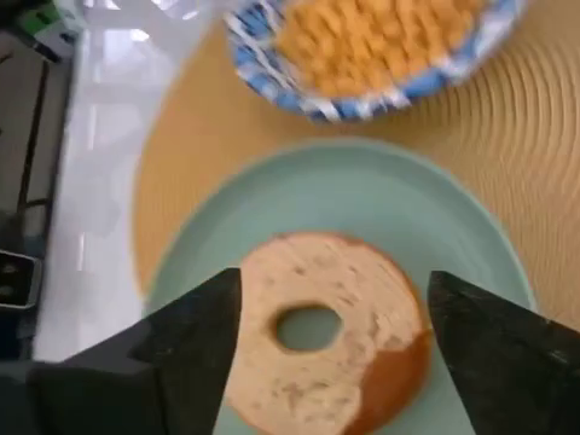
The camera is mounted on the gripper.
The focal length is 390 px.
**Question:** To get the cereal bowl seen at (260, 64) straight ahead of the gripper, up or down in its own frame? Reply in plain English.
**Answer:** To aim directly at the cereal bowl seen at (260, 64), the end effector must shift, in its own frame, up.

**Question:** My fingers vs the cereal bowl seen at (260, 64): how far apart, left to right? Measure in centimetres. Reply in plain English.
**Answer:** Relative to the jaws, the side-to-side position of the cereal bowl seen at (260, 64) is 3.7 centimetres to the left.

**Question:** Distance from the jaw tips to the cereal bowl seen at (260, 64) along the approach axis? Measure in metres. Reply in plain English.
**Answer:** In the pointing direction, the distance still to close between the jaws and the cereal bowl seen at (260, 64) is 0.167 metres.

